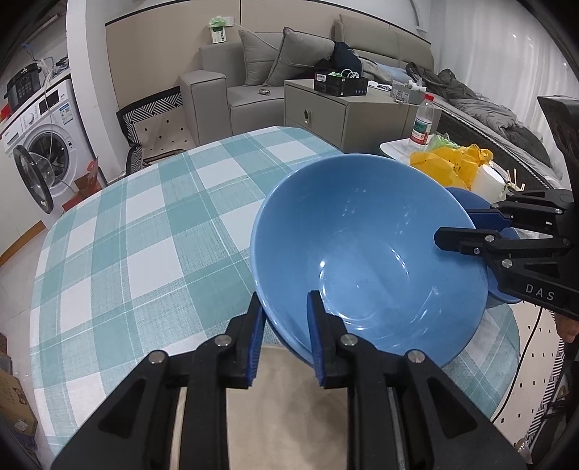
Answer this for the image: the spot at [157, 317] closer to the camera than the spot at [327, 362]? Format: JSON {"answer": false}
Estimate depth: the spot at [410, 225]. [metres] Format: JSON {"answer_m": 0.180}
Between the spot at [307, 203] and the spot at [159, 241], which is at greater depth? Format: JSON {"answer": "spot at [159, 241]"}
